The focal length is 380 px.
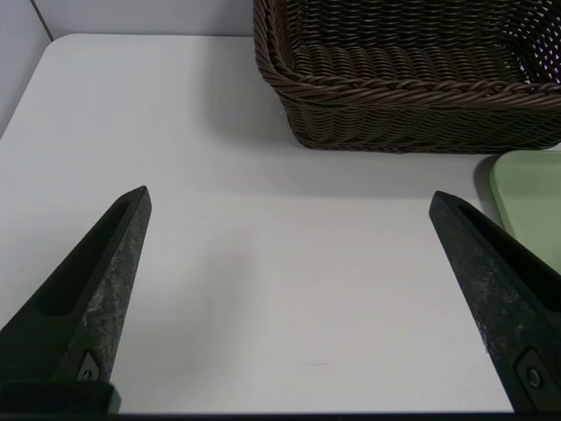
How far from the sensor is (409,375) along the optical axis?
0.244 m

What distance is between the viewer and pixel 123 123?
344mm

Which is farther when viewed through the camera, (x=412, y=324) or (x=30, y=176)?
(x=30, y=176)

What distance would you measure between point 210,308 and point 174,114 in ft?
0.630

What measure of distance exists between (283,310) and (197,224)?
0.308 ft

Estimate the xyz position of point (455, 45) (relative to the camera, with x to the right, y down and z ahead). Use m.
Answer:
(0.181, -0.171, 0.400)

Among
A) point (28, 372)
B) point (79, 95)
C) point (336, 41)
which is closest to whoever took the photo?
point (28, 372)

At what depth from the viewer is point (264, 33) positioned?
0.254 m

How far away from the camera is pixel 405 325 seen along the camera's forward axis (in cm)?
26.0

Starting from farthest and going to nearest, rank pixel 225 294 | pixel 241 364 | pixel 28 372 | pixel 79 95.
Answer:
1. pixel 79 95
2. pixel 225 294
3. pixel 241 364
4. pixel 28 372

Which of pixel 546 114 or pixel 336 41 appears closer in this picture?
pixel 546 114

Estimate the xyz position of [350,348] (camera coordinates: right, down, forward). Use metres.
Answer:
(0.046, 0.091, 0.250)

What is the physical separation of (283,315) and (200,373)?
6.6 cm

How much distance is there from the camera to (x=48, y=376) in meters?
0.059

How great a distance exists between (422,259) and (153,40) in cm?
35.5

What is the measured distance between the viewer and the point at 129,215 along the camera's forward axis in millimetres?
103

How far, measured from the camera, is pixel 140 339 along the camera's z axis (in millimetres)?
245

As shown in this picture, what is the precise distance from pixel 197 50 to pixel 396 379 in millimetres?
362

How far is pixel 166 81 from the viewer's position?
1.231 feet

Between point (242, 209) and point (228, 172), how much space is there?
0.038m

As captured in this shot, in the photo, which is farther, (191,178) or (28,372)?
(191,178)

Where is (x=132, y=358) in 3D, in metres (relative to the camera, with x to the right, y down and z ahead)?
(-0.096, 0.096, 0.238)

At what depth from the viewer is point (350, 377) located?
9.47 inches
